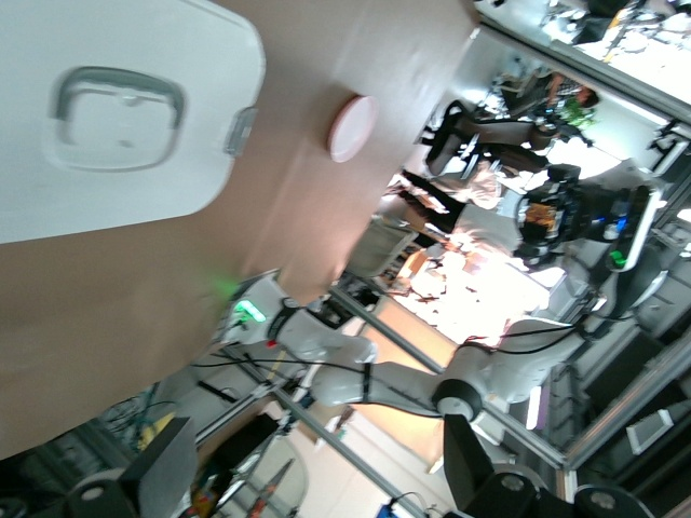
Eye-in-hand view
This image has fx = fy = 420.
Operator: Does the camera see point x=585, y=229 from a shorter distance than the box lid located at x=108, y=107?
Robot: No.
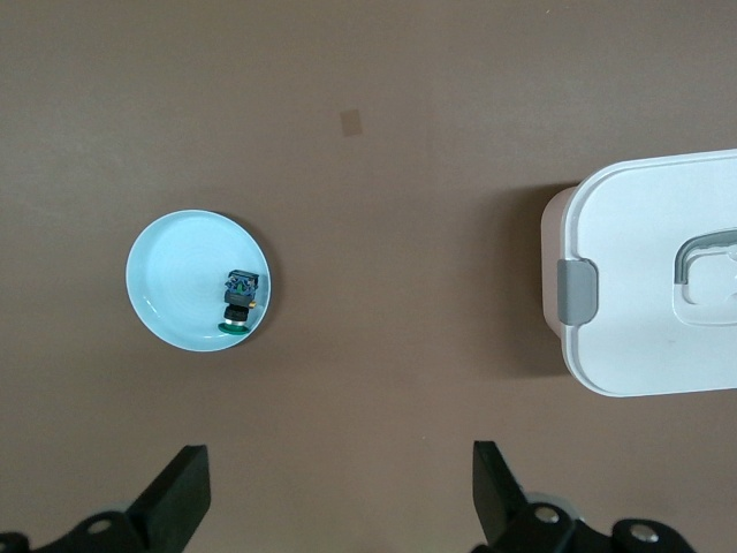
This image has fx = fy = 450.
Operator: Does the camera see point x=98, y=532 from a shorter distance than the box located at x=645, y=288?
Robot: Yes.
